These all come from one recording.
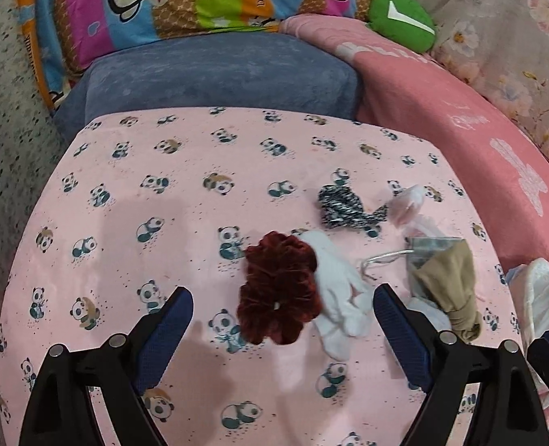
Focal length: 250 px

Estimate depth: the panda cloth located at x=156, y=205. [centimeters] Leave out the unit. 24.2
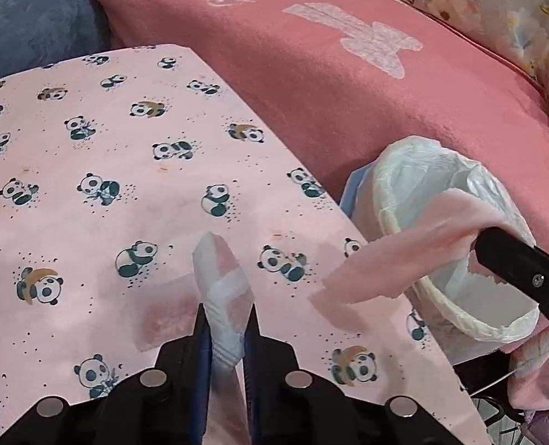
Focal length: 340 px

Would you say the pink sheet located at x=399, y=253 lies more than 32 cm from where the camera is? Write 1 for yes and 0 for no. 0
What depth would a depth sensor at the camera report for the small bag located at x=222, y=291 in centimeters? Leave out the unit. 10.2
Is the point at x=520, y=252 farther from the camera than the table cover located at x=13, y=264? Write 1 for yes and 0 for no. 0
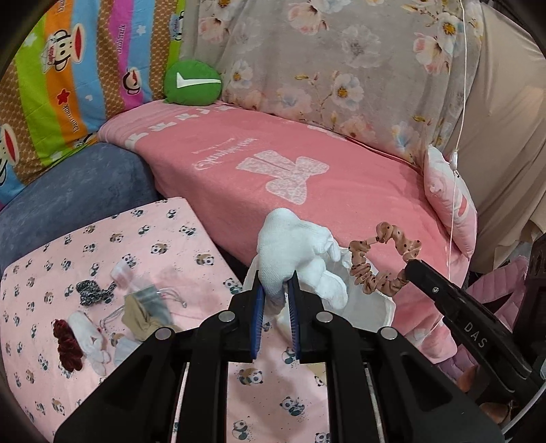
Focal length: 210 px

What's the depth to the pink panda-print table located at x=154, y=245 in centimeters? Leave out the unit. 36.8
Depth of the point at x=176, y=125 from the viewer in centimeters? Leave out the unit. 70.7
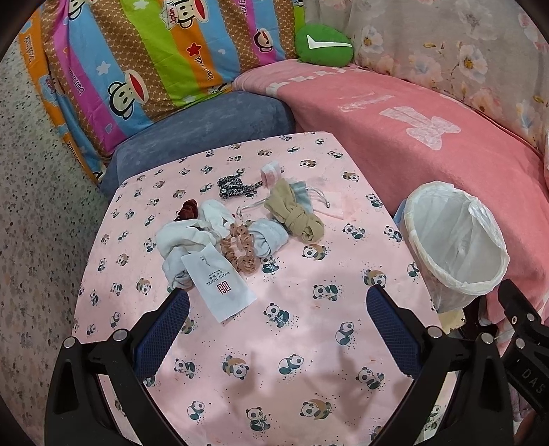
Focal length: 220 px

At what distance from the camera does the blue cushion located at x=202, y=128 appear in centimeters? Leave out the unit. 70.2
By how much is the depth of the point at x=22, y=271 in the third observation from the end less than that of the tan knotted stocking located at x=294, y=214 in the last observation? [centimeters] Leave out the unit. 13.8
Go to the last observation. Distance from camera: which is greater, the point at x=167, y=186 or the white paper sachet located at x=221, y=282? point at x=167, y=186
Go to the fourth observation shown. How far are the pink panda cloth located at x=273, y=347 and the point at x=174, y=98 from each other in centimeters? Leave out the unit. 103.7
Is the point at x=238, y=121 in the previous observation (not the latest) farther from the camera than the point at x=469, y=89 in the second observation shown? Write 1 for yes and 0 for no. 1
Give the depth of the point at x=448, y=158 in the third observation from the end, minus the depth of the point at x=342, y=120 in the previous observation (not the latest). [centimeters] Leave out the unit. -49.3
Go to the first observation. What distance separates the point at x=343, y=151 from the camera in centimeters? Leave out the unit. 32.6
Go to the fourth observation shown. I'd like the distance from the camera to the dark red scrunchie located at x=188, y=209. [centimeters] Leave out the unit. 35.8
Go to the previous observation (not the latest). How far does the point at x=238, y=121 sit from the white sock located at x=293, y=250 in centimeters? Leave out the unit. 87.7
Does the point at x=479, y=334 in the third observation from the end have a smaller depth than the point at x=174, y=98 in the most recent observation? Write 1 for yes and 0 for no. 1
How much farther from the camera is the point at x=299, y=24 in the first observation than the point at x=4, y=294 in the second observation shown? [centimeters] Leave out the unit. 51.3
